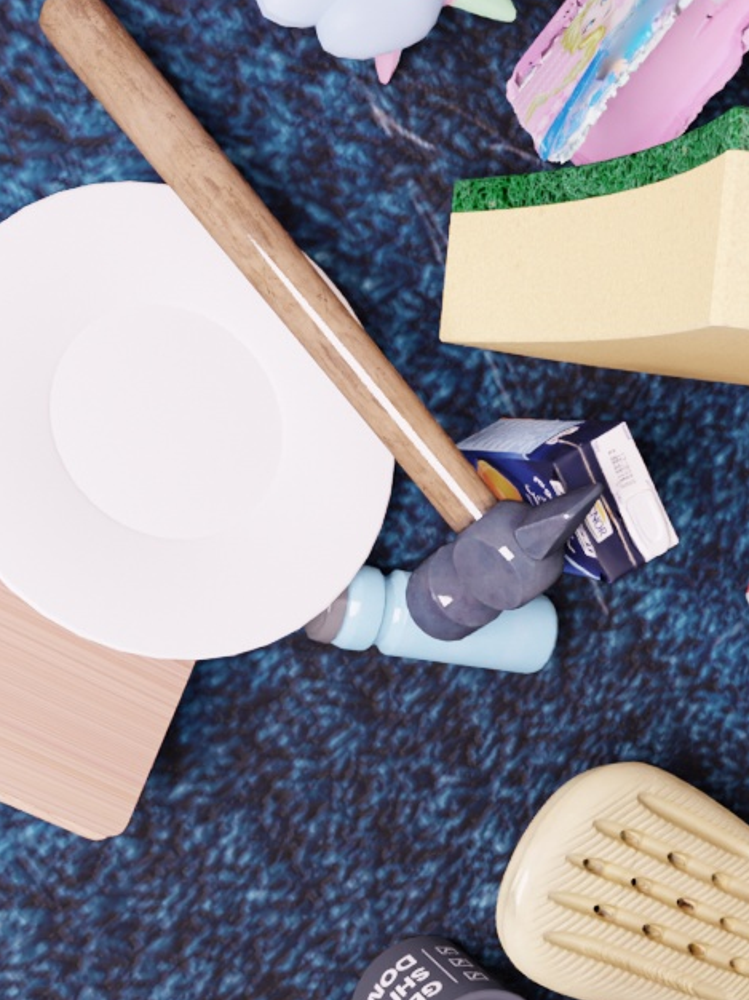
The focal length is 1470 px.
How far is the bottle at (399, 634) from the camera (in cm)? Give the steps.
Opposite edges: (326, 608), (557, 642)
Real size ≈ 11.0 cm
Size in pixels = √((557 - 326)² + (642 - 608)²) = 233 px
Distance from the camera = focal length · real size / size in pixels = 1470 · 11.0 / 233 = 69.4 cm
